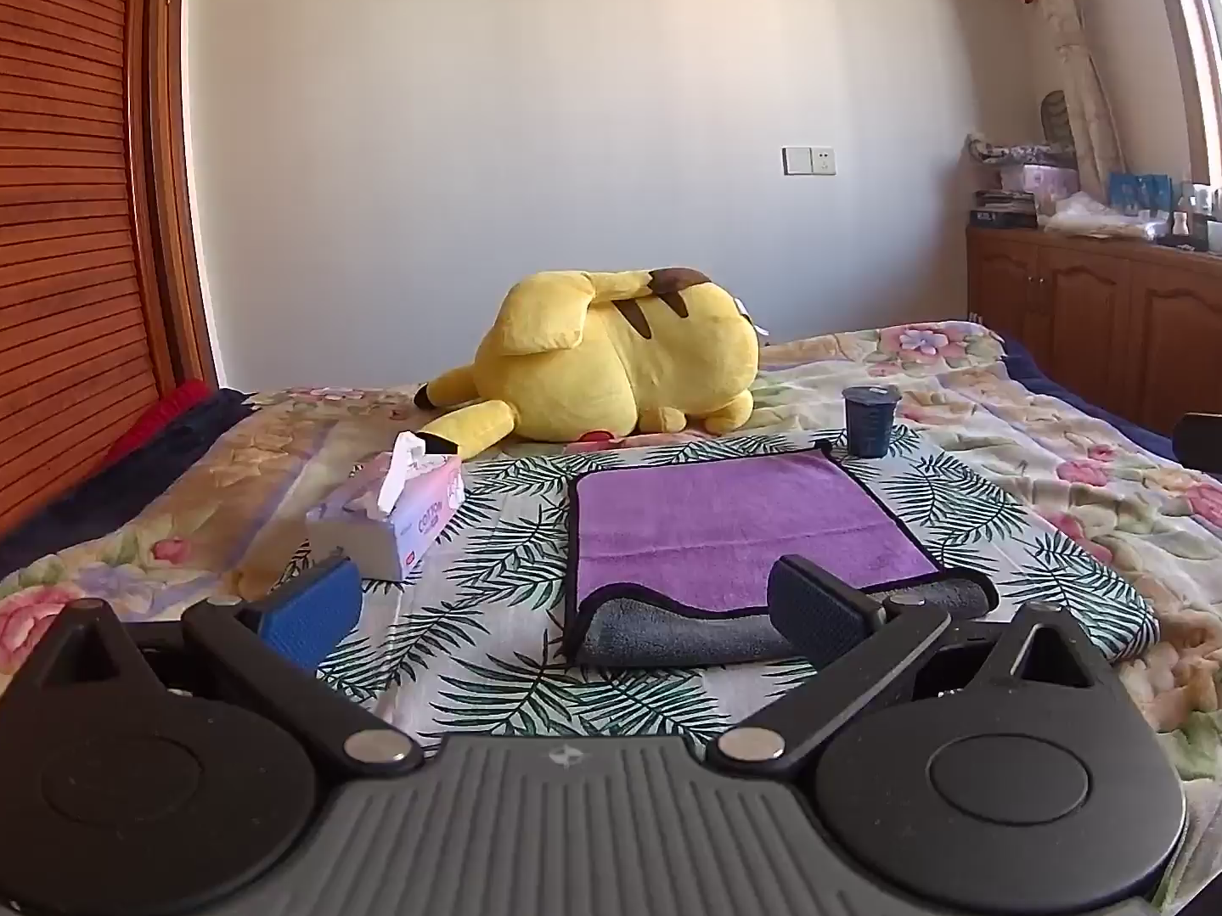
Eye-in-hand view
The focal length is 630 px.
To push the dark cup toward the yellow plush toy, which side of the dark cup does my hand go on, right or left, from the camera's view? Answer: right
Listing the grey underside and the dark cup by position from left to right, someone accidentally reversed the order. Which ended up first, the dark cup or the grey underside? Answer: the dark cup
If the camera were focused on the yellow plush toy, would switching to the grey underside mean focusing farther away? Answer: no
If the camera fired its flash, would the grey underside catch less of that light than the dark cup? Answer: no
